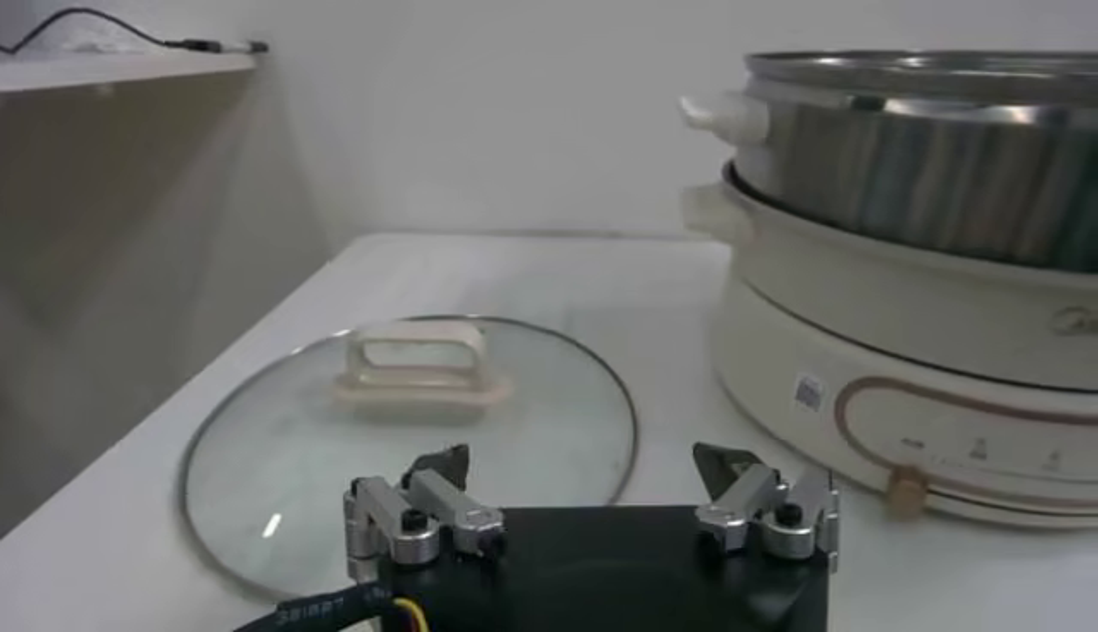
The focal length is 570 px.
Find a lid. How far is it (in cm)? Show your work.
Pixel: (405, 388)
Opposite edges: (182, 510), (612, 374)
Span in the image = sqrt((612 - 182)**2 + (510 - 374)**2) = 451 px
Physical span ~ 28.3 cm
Depth = focal length * physical span / span in the image = 570 * 28.3 / 451 = 35.8 cm
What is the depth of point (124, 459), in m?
0.346
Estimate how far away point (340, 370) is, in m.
0.432
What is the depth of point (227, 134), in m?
0.677
